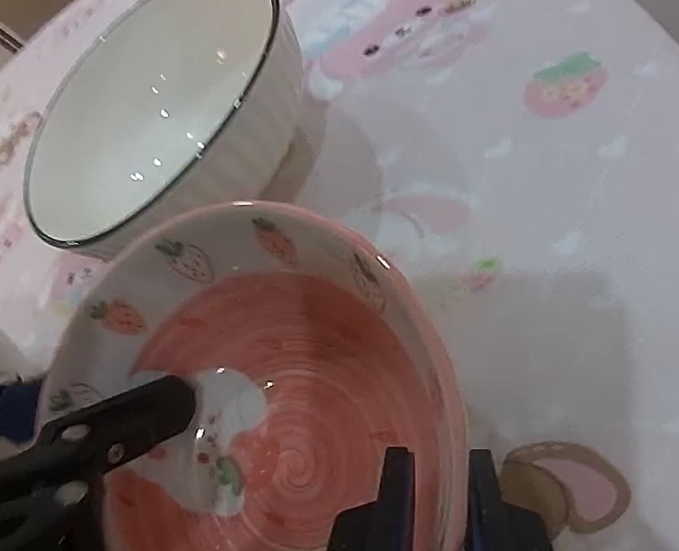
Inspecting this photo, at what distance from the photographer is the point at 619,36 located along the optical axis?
168 mm

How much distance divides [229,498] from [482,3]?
21.1 centimetres

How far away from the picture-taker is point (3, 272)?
27.9 cm

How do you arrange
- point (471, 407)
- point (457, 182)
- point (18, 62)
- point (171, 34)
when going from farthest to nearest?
point (18, 62) > point (171, 34) > point (457, 182) > point (471, 407)

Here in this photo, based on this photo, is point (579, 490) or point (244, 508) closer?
point (579, 490)

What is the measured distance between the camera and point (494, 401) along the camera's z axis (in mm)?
144

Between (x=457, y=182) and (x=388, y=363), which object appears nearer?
(x=388, y=363)

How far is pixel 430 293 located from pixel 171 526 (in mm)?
108

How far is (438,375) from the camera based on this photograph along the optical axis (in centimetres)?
9.7

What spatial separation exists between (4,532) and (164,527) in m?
0.067

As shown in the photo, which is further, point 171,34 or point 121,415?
point 171,34

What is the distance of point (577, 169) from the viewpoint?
0.515 ft

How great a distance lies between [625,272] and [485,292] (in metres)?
0.043

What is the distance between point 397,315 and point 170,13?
0.163 metres

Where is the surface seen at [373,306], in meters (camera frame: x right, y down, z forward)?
(0.008, 0.007, 0.126)

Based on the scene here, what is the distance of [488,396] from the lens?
0.145m

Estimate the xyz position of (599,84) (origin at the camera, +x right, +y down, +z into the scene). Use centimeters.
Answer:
(8.9, -7.1, 16.4)

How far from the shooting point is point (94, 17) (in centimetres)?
35.2

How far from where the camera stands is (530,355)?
14.4 centimetres

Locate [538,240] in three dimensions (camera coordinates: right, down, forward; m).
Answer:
(0.060, -0.012, 0.155)

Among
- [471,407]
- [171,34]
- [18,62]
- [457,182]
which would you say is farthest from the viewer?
[18,62]

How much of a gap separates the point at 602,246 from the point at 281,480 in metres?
0.120

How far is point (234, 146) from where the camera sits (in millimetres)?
142
